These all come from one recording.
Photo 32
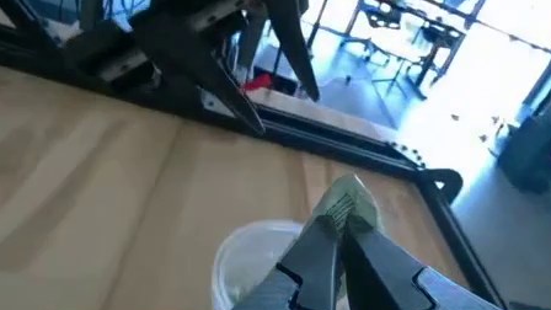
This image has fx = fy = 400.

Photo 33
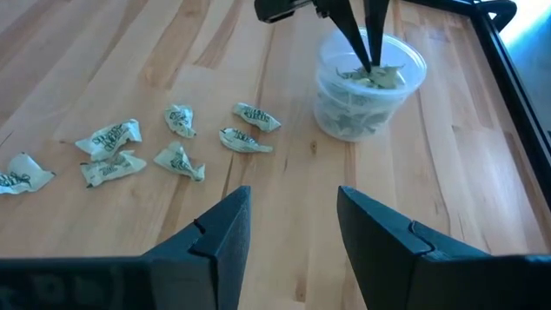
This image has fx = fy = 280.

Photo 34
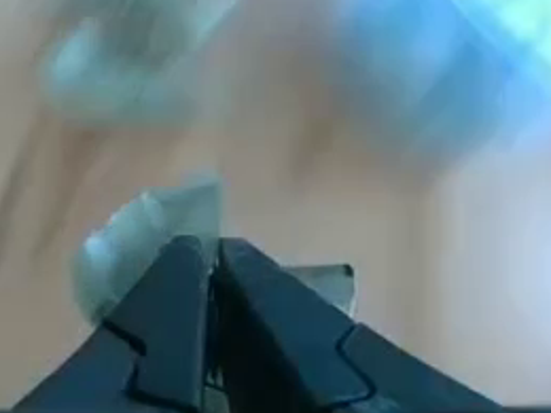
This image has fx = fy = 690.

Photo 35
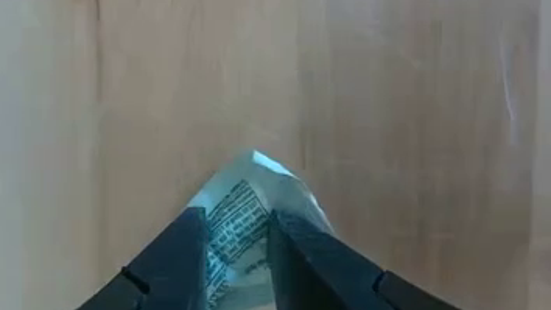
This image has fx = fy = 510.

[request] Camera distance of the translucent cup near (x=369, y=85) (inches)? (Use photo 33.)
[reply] 10.1 in
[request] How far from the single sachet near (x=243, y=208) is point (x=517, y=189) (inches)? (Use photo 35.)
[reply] 2.0 in
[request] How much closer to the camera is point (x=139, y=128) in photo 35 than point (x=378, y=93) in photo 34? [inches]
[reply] 4.7 in
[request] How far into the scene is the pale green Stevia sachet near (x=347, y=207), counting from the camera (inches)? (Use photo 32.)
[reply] 4.1 in
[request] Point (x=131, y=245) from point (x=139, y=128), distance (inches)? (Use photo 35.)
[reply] 1.1 in
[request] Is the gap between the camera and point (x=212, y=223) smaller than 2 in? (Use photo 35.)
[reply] nope
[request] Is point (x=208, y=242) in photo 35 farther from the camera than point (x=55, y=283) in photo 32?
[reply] nope
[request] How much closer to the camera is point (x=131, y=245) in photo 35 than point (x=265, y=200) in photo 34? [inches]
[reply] 3.7 in
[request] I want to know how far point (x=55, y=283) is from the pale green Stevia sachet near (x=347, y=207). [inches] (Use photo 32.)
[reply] 10.0 in
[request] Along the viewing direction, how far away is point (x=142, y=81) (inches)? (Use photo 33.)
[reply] 12.6 in
